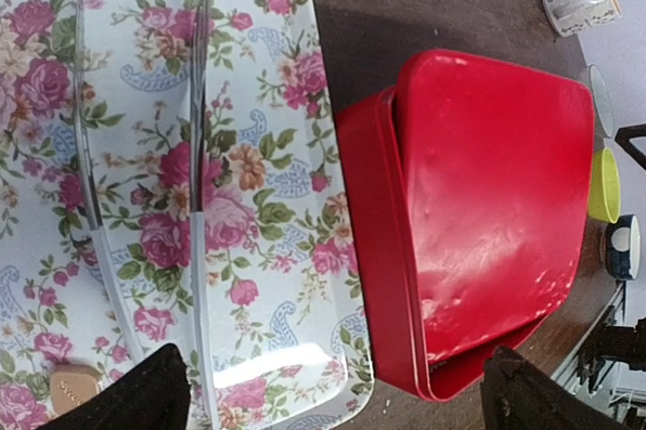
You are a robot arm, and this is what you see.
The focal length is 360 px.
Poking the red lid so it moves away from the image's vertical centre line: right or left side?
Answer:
left
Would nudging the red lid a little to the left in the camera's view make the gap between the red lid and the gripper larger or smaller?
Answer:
smaller
